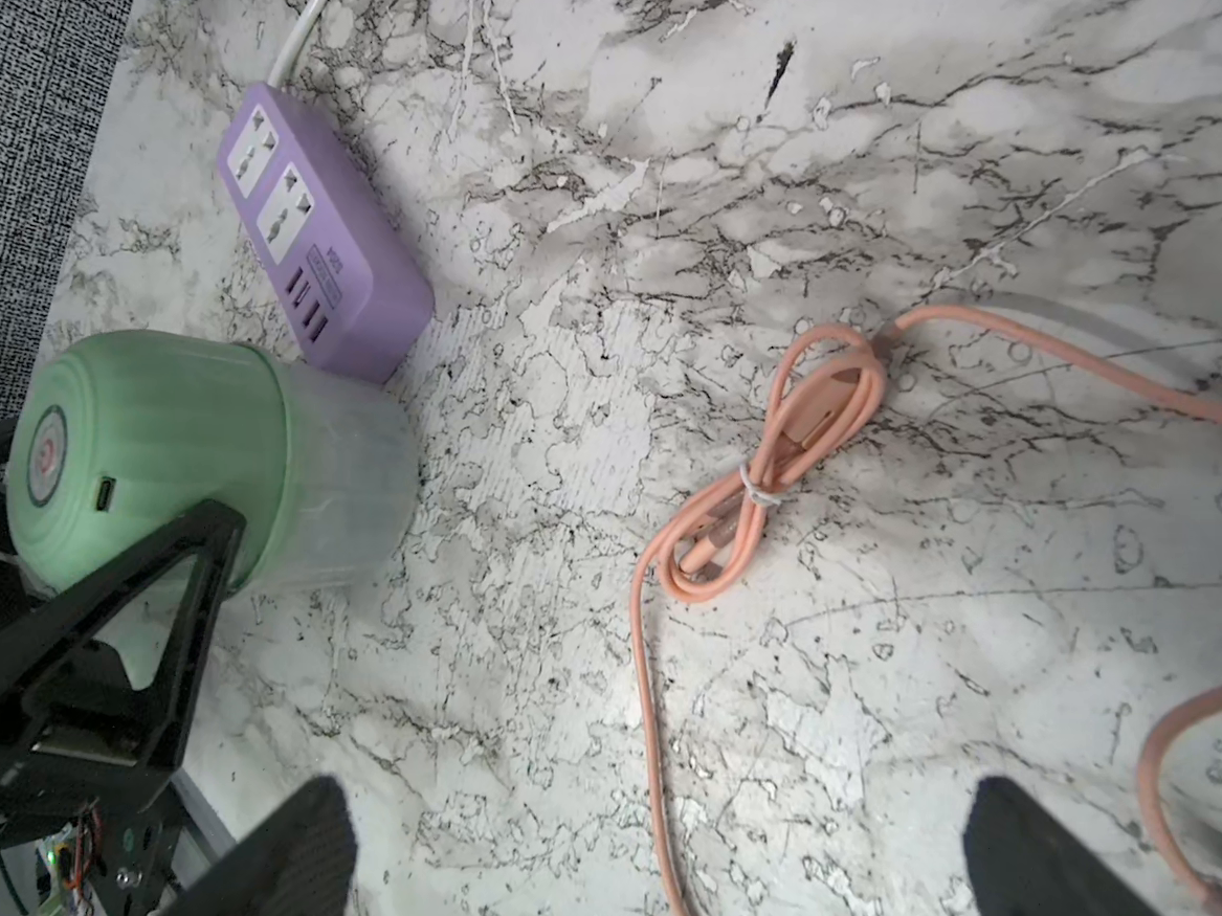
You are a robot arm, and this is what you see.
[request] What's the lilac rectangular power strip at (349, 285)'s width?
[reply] 6.0 cm
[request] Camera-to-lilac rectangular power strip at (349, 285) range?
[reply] 28.8 cm
